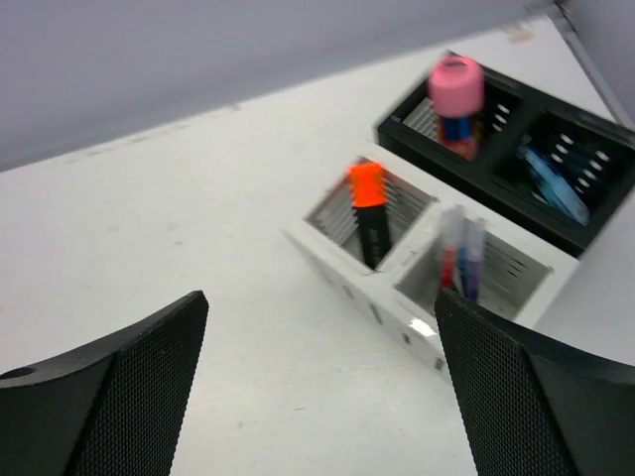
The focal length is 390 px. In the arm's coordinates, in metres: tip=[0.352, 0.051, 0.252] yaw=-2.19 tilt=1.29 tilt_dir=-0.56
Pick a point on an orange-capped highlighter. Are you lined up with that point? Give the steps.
Orange-capped highlighter: pixel (369, 197)
Where the gripper would land if lowered straight down: (380, 364)
Error right in the picture ≈ 0.008 m (as if seen from straight overhead; perspective puts the point's pixel left of the landing spot)
Error up in the picture ≈ 0.115 m
Picture right, in the arm's axes = (cos(yaw), sin(yaw)) = (cos(-2.19), sin(-2.19)) = (-0.580, -0.814)
Picture up, in the arm's axes = (-sin(yaw), cos(yaw)) = (0.814, -0.580)
Move = error right * picture right + error up * picture up = 0.008 * (-0.580, -0.814) + 0.115 * (0.814, -0.580) = (0.089, -0.073) m
Target = tip + move = (0.352, 0.051) + (0.089, -0.073) = (0.441, -0.022) m
Distance to move = sqrt(0.089^2 + (-0.073)^2) = 0.115 m
Lined up (within 0.02 m)? 0.115 >= 0.02, so no
